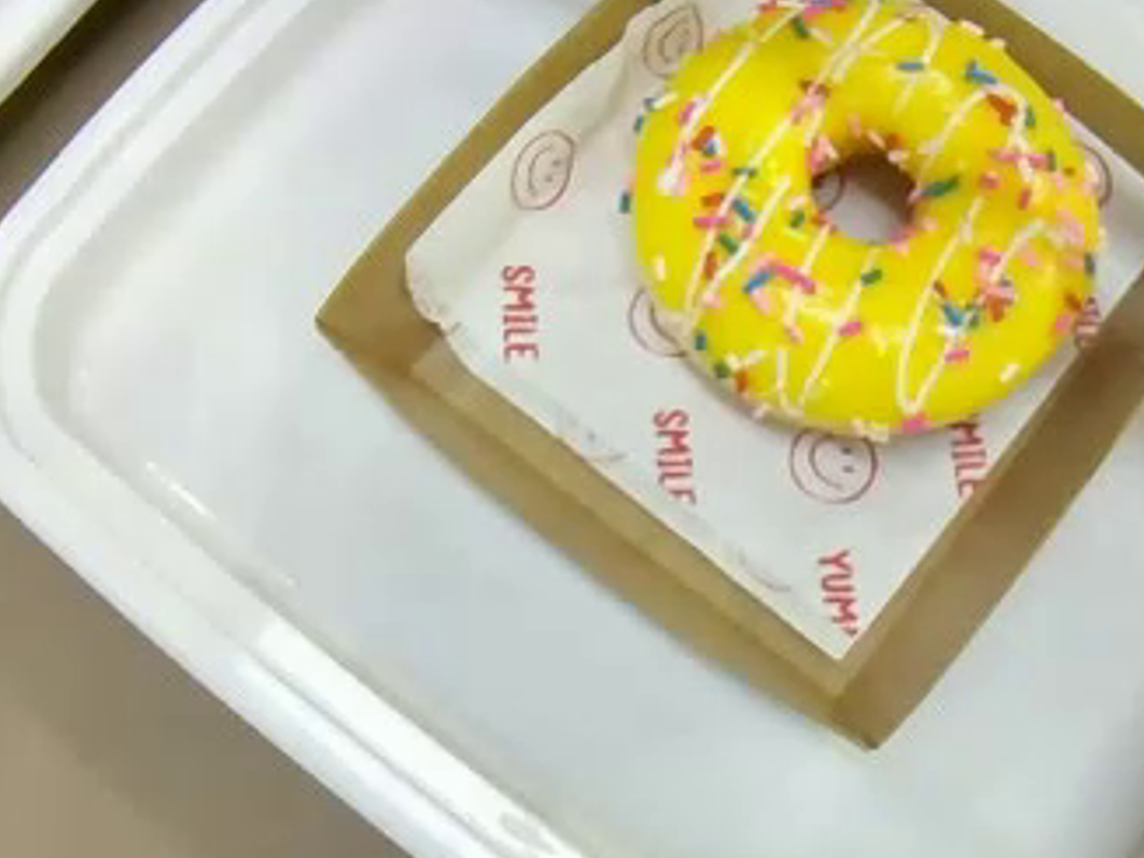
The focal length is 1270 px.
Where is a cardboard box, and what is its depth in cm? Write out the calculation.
Position in the image: (862, 688)
Edge pixels: (523, 80), (1071, 492)
Span in the image = sqrt((1071 - 523)**2 + (492 - 80)**2) = 686 px
Actual span ~ 13.4 cm
Depth = focal length * actual span / span in the image = 1270 * 13.4 / 686 = 24.8 cm
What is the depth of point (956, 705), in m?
0.246
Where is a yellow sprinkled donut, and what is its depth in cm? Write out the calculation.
Position in the image: (837, 334)
Edge pixels: (697, 54), (1024, 381)
Span in the image = sqrt((1024 - 697)**2 + (381 - 54)**2) = 462 px
Actual span ~ 9.0 cm
Depth = focal length * actual span / span in the image = 1270 * 9.0 / 462 = 24.7 cm
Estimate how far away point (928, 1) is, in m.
0.253
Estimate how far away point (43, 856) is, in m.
0.232
